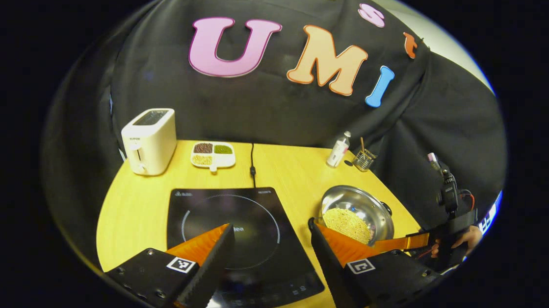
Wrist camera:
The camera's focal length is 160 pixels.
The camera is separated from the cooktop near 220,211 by 29 cm.
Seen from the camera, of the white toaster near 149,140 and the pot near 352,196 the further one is the pot.
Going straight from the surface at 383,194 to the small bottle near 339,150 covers 30 cm.
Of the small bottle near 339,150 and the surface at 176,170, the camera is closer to the surface at 176,170.
